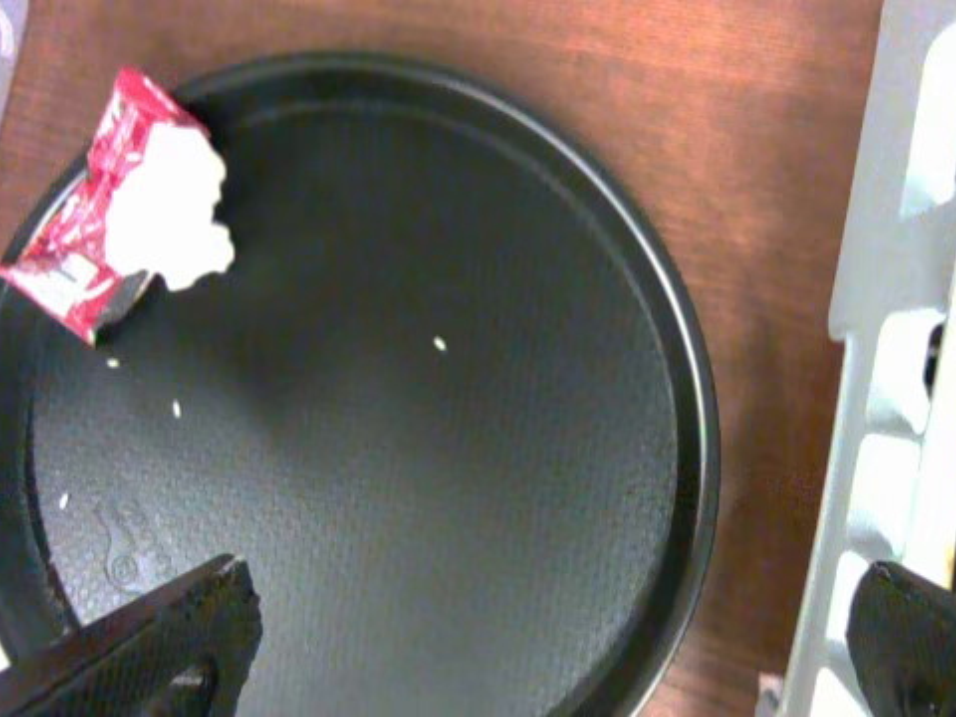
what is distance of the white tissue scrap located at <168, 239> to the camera 28.9 centimetres
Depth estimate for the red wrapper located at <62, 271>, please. 30.6 centimetres
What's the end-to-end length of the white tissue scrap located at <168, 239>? 7.3 centimetres
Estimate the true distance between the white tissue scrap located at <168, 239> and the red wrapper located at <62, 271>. 6.4 centimetres
